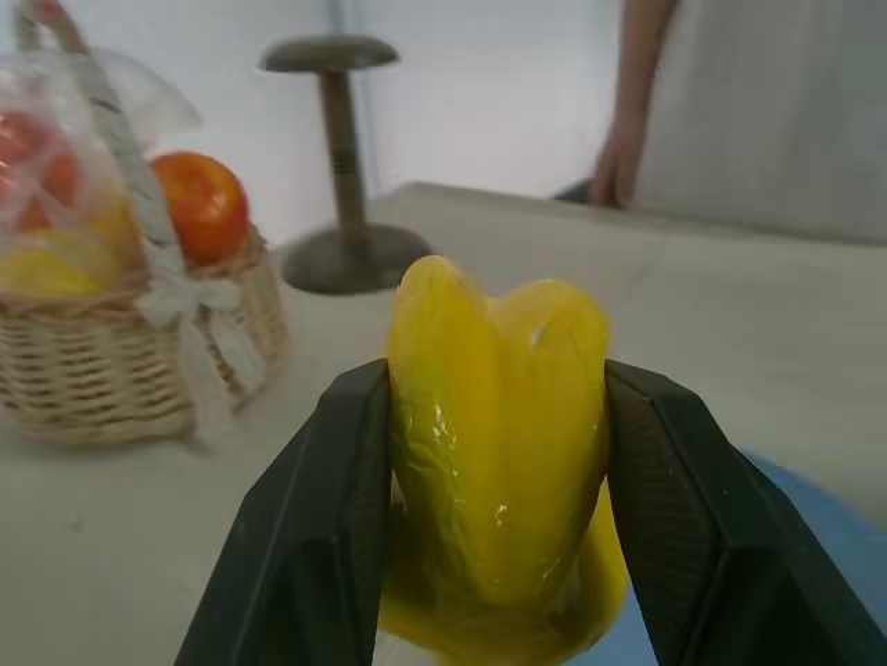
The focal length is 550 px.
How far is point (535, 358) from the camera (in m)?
0.08
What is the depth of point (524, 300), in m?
0.10
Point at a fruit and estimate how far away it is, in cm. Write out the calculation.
Pixel: (204, 194)
Opposite edges: (189, 153), (226, 257)
Size in the image = √((226 - 189)² + (257 - 153)²) = 110 px
Actual size ≈ 7.3 cm
Distance from the camera = focal length × actual size / size in the image = 550 × 7.3 / 110 = 36.5 cm
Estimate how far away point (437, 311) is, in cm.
8.7
